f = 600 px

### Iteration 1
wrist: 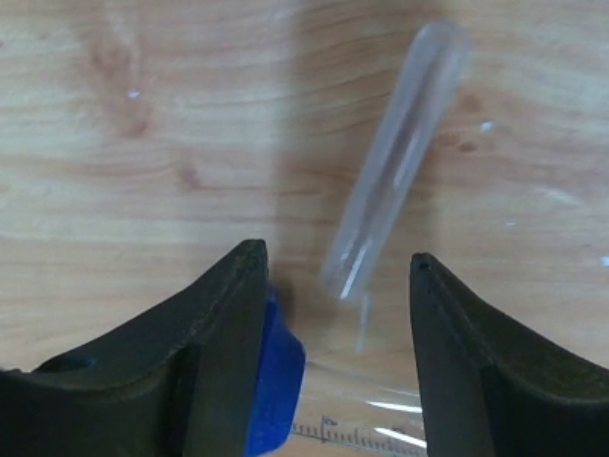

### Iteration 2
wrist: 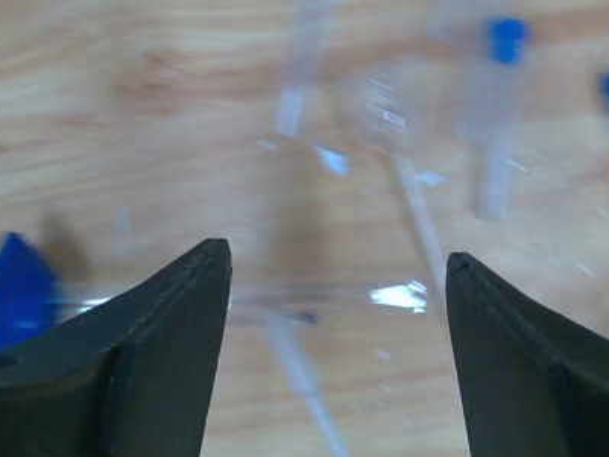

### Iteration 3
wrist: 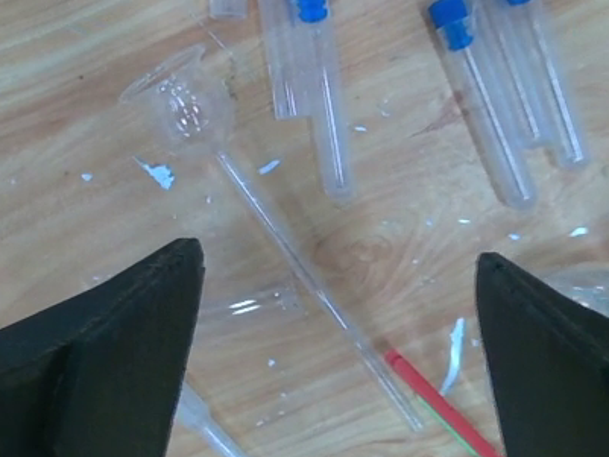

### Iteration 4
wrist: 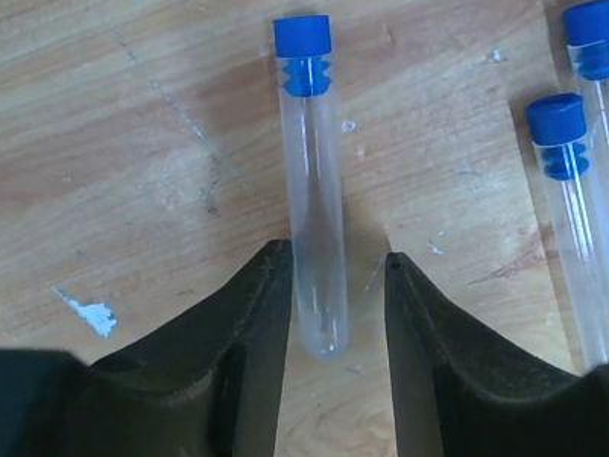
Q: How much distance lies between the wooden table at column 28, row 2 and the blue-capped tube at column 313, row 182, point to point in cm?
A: 7.7
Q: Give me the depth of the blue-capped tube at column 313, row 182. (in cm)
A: 14.7
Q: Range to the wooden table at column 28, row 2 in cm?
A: 13.2
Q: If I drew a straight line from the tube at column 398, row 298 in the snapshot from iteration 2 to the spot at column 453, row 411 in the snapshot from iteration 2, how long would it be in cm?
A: 5.6
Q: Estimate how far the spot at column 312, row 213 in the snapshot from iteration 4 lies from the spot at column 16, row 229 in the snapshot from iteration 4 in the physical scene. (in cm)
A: 7.3
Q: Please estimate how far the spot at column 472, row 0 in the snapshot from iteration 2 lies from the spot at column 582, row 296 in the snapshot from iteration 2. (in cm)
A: 13.7
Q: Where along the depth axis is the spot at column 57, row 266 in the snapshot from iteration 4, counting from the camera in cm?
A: 15.2
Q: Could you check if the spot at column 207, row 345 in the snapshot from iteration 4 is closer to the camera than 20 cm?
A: Yes.
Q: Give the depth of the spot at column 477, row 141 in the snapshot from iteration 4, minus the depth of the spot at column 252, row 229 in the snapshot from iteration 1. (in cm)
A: -2.7
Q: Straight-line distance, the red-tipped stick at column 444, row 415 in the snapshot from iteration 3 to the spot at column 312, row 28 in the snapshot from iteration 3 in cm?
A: 16.1
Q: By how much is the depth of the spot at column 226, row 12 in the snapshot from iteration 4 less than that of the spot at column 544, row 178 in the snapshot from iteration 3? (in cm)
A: 9.4
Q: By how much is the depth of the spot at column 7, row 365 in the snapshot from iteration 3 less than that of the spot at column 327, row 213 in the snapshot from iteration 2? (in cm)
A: 17.9
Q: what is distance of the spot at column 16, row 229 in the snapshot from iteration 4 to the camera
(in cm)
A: 14.9
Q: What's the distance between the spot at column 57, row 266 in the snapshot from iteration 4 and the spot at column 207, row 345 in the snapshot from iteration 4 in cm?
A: 8.2
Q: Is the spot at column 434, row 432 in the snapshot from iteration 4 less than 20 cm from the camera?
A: Yes.
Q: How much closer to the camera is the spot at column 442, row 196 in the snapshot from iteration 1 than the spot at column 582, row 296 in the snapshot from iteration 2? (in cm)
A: 9.9
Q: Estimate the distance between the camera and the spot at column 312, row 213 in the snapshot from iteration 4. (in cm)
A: 14.9
